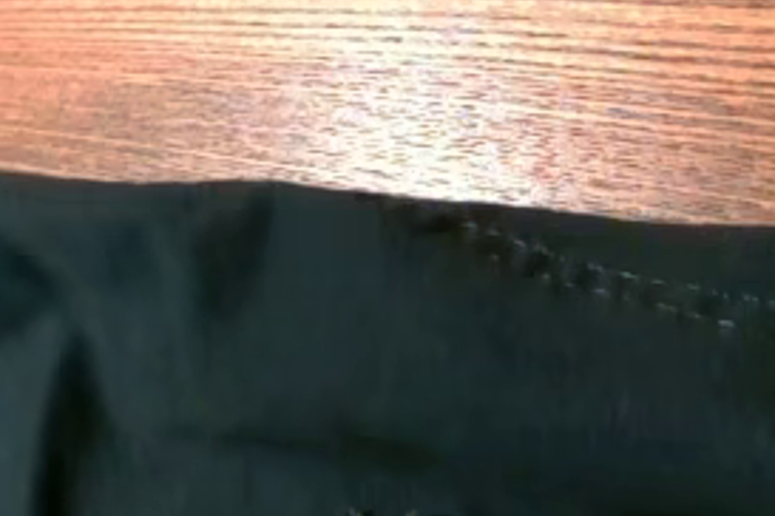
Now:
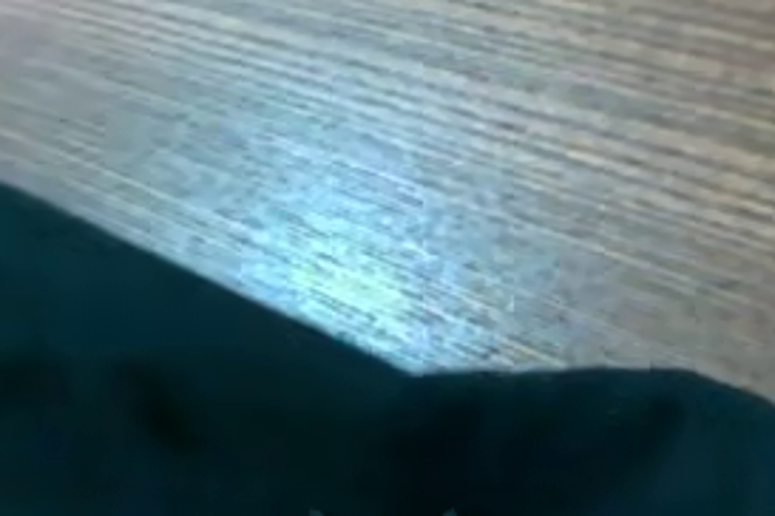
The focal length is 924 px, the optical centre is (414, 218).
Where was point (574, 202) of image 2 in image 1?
[306, 62]
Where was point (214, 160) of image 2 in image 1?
[100, 101]
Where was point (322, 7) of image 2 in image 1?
out of view
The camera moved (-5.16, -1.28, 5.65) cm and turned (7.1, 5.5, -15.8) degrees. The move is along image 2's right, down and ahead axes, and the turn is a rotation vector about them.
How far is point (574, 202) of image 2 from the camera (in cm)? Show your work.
Match in image 1: (306, 62)
Lens distortion: small
Corrected for the turn = (306, 62) rotated by (-7.1, -5.5, 15.8) degrees = (249, 140)
Shift in x = 249 - 574 = -325 px
Pixels from centre = 249 - 414 = -165 px
Depth = (focal length × move right - pixels from centre × move ahead) / shift = (924 × (-5.16) - (-165) × 5.65) / (-325) = (-4767.84 - (-932.25)) / (-325) = -3835.59 / (-325) = 11.8 cm
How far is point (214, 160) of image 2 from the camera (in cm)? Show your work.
Match in image 1: (100, 101)
Lens distortion: small
Corrected for the turn = (100, 101) rotated by (-7.1, -5.5, 15.8) degrees = (33, 118)
Shift in x = 33 - 214 = -181 px
Pixels from centre = 33 - 414 = -381 px
Depth = (focal length × move right - pixels from centre × move ahead) / shift = (924 × (-5.16) - (-381) × 5.65) / (-181) = (-4767.84 - (-2152.65)) / (-181) = -2615.19 / (-181) = 14.4 cm
